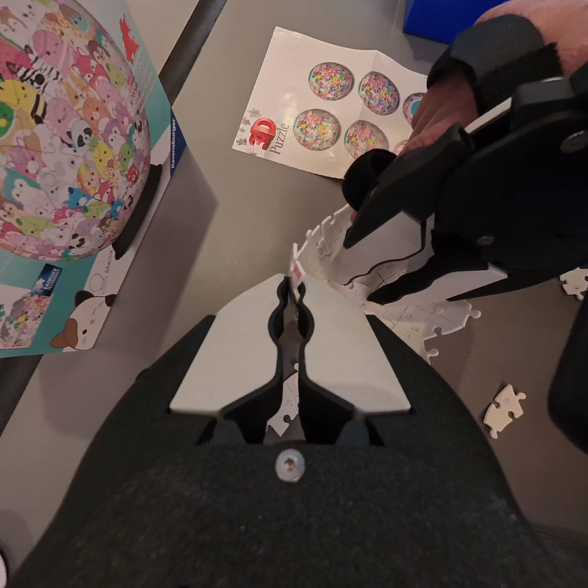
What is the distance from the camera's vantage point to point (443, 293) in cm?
15.4

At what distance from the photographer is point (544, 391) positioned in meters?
0.216

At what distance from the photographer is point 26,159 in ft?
0.353

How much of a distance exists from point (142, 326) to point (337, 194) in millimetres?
203

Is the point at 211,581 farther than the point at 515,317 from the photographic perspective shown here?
No

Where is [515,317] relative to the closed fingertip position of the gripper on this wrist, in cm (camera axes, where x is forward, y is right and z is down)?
(8.2, 20.4, 3.1)

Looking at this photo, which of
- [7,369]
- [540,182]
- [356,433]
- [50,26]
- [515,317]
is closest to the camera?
[356,433]

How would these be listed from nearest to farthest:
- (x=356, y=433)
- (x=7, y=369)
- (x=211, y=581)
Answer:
1. (x=211, y=581)
2. (x=356, y=433)
3. (x=7, y=369)

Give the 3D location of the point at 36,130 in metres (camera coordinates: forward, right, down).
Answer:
(0.108, -0.113, -0.071)

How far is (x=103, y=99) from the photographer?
0.436ft

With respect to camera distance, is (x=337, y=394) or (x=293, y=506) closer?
(x=293, y=506)

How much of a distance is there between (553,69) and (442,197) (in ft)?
0.152

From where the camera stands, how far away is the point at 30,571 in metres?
0.040

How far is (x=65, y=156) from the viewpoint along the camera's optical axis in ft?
0.405

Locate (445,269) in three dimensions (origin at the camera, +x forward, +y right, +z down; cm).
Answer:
(13.7, 8.4, -1.4)

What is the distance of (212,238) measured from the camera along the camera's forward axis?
0.696ft

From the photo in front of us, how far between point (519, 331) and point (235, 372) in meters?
0.268

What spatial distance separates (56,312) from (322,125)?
0.260 metres

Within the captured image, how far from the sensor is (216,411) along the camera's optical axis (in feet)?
0.205

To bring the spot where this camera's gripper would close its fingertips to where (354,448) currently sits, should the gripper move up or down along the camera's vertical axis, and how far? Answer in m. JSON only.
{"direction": "down", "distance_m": 0.042}

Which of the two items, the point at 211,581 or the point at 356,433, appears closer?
the point at 211,581

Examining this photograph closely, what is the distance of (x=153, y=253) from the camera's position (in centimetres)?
20.5

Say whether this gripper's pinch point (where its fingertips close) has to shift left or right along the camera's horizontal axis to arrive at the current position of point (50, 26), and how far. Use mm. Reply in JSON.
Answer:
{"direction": "left", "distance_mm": 98}

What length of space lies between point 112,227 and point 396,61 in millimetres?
320

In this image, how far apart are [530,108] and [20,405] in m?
0.315

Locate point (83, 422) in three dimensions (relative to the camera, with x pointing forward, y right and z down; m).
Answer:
(0.181, -0.154, 0.094)

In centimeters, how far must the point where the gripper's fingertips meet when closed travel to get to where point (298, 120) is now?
18.4
